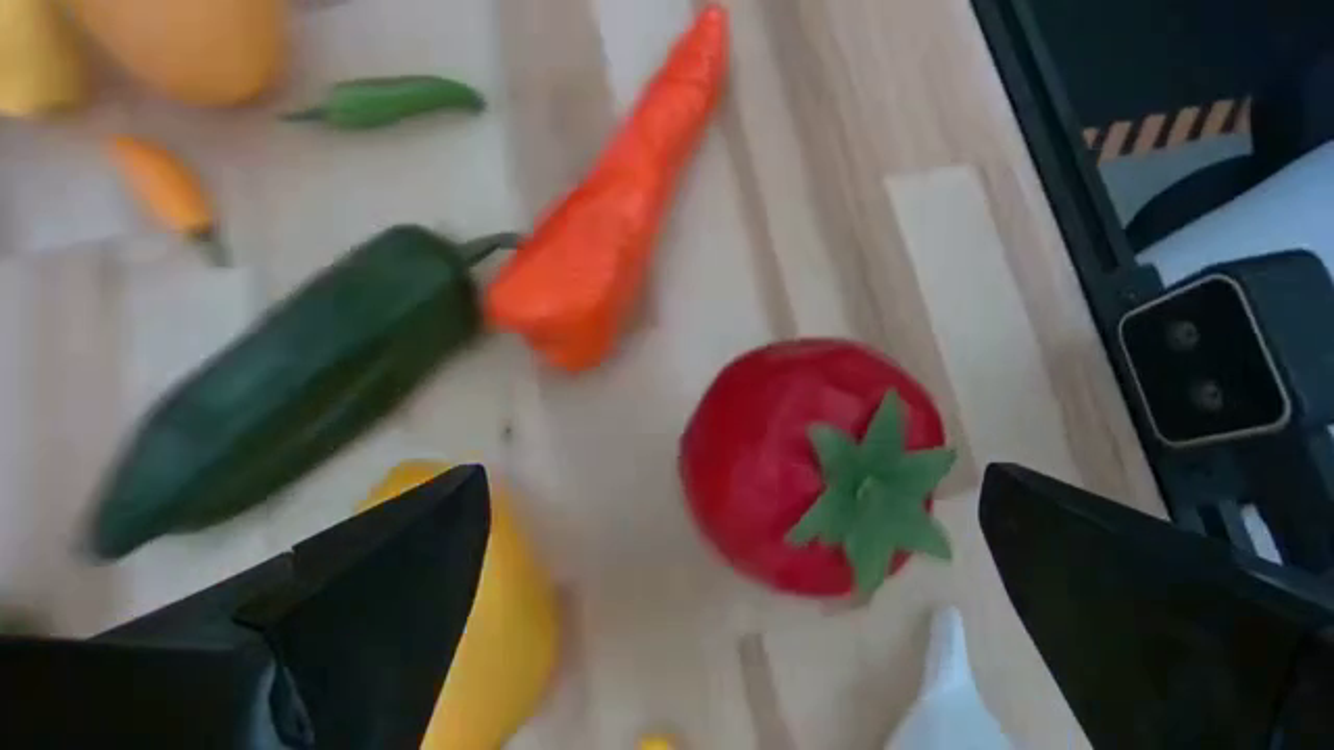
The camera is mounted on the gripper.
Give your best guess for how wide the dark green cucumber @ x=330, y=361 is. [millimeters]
The dark green cucumber @ x=330, y=361: about 42 millimeters.
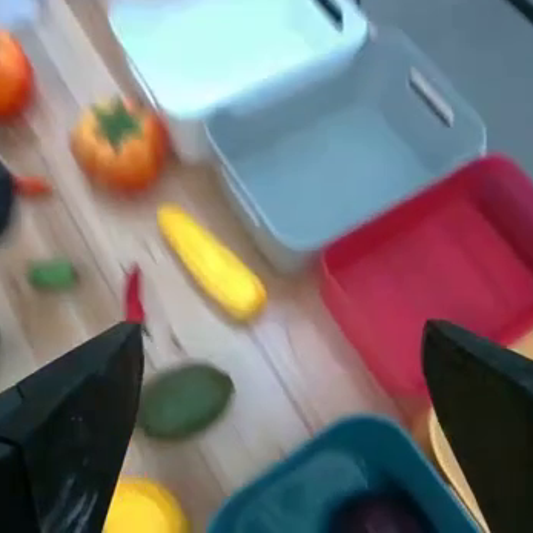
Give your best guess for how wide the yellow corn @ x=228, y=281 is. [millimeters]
The yellow corn @ x=228, y=281: about 35 millimeters.
